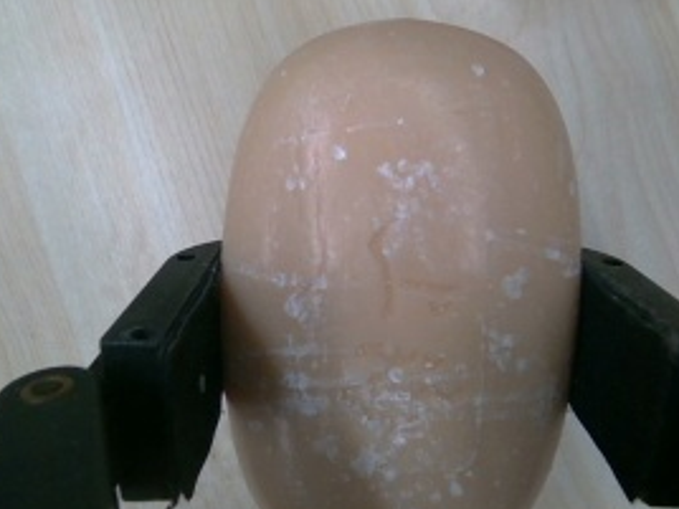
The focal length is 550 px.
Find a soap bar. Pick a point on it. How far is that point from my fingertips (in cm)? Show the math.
Where the fingertips would meet: at (379, 269), depth ~ 11.2 cm
Soap bar: at (401, 246), depth ~ 7.0 cm
Forward = object depth - fingertip depth = 7.0 - 11.2 = -4.2 cm
Right of the fingertips ~ 0.0 cm
Down from the fingertips ~ -0.5 cm
Straight-line distance = sqrt(forward**2 + right**2 + down**2) = sqrt((-4.2)**2 + 0.0**2 + (-0.5)**2) = 4.2 cm
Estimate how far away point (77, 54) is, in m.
0.15
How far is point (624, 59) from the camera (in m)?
0.15
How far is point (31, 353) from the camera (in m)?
0.15
